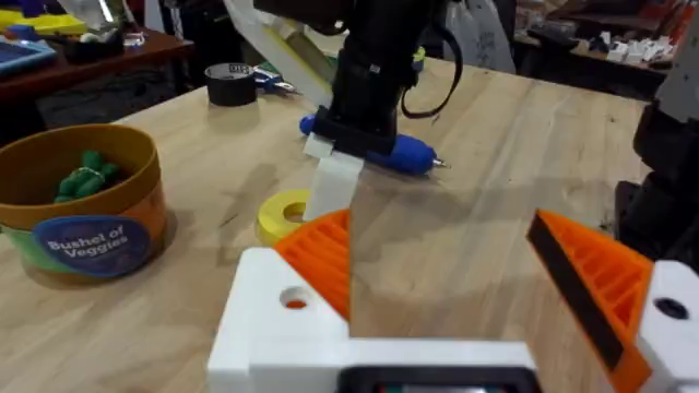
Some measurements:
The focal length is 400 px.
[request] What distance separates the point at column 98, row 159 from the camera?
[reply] 15.6 inches.
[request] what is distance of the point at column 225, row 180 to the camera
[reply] 19.8 inches.
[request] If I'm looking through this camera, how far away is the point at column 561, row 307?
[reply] 14.2 inches.
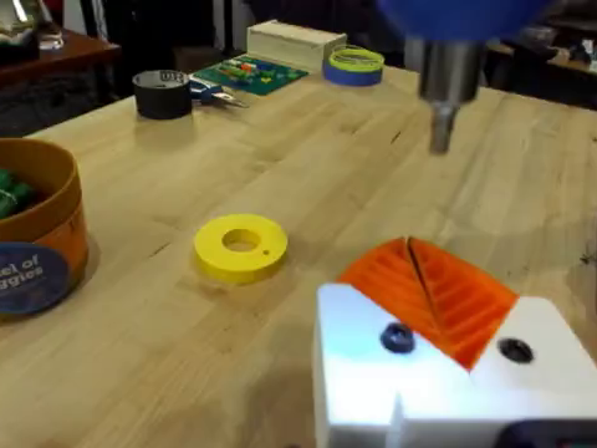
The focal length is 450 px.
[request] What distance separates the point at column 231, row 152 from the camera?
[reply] 24.2 inches.
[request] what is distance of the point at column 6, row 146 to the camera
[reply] 15.6 inches.
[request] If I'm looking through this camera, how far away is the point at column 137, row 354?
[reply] 13.3 inches.
